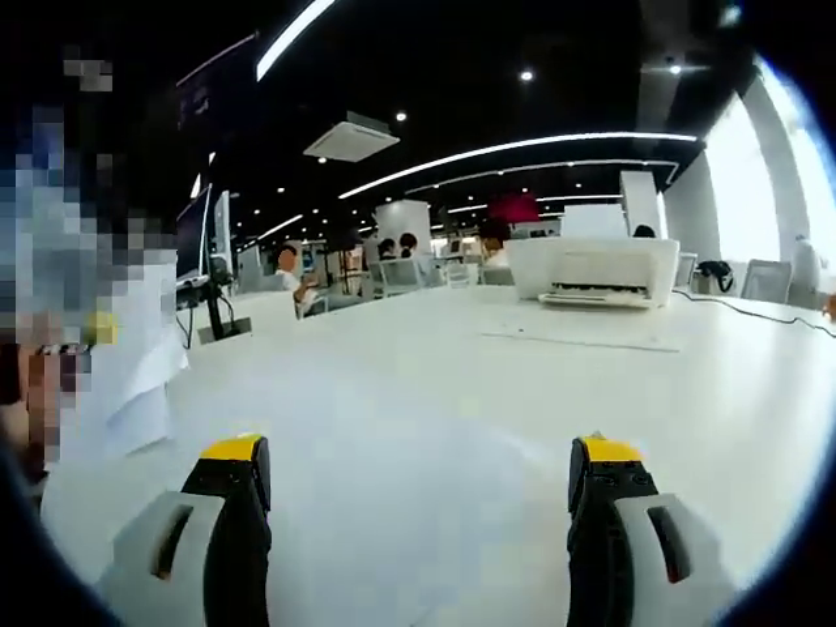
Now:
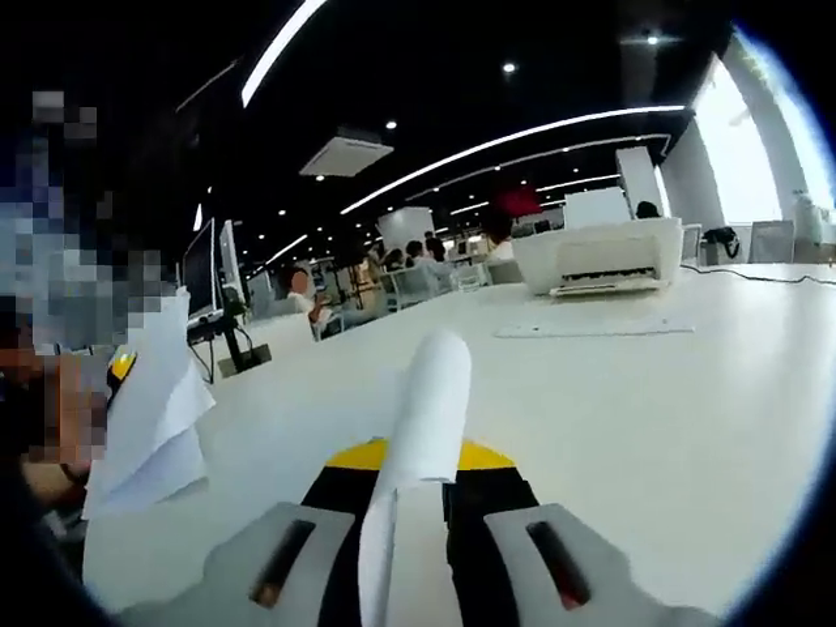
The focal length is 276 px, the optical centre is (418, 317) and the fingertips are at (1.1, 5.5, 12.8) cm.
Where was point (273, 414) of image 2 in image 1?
[246, 385]
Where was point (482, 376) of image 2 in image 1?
[463, 371]
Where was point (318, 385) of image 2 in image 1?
[295, 361]
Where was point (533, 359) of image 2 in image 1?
[516, 360]
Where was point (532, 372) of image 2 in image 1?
[514, 372]
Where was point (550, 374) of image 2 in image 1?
[533, 375]
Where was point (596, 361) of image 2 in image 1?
[580, 368]
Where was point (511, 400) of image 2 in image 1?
[491, 396]
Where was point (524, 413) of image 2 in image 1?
[503, 410]
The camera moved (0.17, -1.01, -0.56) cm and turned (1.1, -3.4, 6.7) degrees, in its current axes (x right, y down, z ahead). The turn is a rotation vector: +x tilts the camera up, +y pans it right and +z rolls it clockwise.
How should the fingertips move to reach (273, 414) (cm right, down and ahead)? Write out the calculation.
Same point in image 1: (246, 385)
Lens distortion: too large to triangulate
Estimated depth: about 27.4 cm
Right of the camera: about -16.8 cm
Down from the camera: about 11.3 cm
Offset = (right, down, depth) - fingertips = (-16.8, 11.3, 27.4) - (1.1, 5.5, 12.8) = (-17.9, 5.8, 14.6) cm
Between the fingers? no
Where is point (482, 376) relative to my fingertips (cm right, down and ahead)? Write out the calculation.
Same point in image 1: (463, 371)
Lens distortion: small
Corrected for the turn = (463, 371) rotated by (-1.1, 3.4, -6.7) degrees = (487, 371)
Shift in x = 487 - 482 = 5 px, too small to triangulate
Estimated depth: about 27.2 cm
Right of the camera: about 6.5 cm
Down from the camera: about 6.0 cm
Offset = (right, down, depth) - fingertips = (6.5, 6.0, 27.2) - (1.1, 5.5, 12.8) = (5.4, 0.5, 14.4) cm
Between the fingers? no
